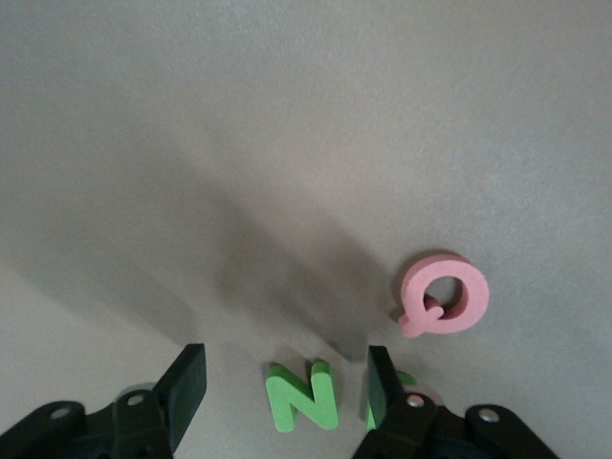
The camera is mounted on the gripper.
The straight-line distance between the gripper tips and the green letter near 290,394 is 0.4 inches.
